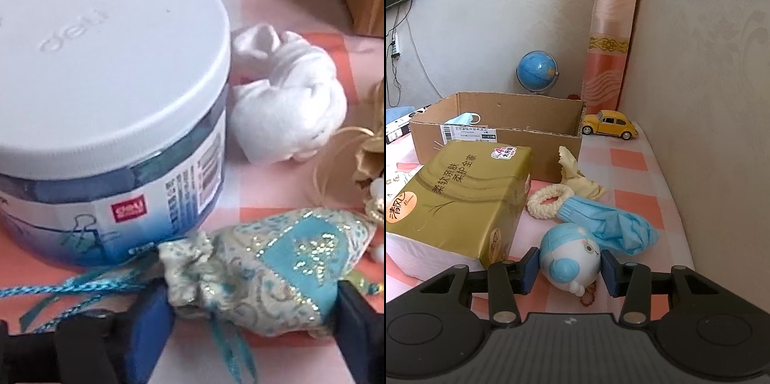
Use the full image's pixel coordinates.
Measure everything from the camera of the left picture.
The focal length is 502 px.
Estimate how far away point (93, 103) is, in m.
0.13
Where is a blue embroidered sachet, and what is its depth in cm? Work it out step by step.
Location: (276, 265)
Edges: (270, 216), (288, 333)
Apparent span = sqrt((288 - 270)^2 + (333 - 216)^2) = 118 px
Physical span: about 3.4 cm
Distance from the camera = focal length * physical span / apparent span = 502 * 3.4 / 118 = 14.5 cm
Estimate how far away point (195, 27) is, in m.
0.15
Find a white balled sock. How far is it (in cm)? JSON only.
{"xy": [290, 101], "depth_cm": 17.8}
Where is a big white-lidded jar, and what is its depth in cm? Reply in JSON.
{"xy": [85, 97], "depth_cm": 12.9}
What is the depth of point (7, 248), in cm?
17.4
